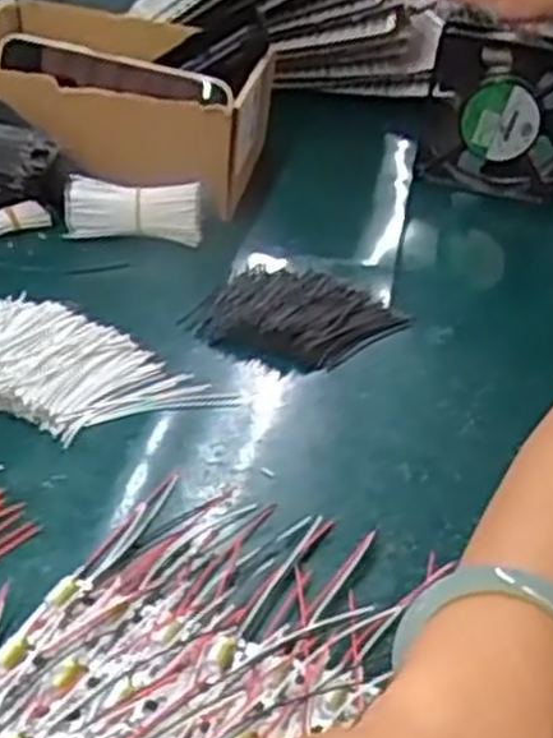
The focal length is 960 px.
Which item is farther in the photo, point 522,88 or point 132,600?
point 522,88

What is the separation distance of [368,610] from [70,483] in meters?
0.151

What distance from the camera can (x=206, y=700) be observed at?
1.078 feet

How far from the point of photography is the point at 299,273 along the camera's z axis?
24.13 inches

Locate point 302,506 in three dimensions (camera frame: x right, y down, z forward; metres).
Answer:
(0.012, 0.062, 0.430)

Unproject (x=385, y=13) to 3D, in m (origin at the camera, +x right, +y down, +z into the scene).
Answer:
(0.097, -0.314, 0.869)

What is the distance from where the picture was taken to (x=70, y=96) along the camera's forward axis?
643mm

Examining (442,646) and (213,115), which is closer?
(442,646)

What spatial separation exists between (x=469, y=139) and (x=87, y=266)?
333 millimetres

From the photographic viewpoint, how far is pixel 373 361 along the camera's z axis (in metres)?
0.554

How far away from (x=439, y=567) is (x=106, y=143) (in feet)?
1.253

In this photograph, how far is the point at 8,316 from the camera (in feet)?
1.734

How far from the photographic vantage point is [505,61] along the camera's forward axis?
744mm

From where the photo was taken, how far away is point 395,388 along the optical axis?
532mm

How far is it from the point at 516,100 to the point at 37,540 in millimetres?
527

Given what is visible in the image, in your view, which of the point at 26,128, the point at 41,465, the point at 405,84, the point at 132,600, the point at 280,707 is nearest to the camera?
the point at 280,707

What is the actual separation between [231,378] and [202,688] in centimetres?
21.8

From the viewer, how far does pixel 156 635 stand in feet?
1.158

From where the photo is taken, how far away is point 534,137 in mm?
758

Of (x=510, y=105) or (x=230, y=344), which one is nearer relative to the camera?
(x=230, y=344)

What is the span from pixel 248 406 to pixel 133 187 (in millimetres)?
215

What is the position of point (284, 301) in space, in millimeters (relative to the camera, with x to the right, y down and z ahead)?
(5, -39, 570)

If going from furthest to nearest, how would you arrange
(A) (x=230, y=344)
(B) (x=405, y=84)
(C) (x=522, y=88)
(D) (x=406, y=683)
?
(B) (x=405, y=84) → (C) (x=522, y=88) → (A) (x=230, y=344) → (D) (x=406, y=683)
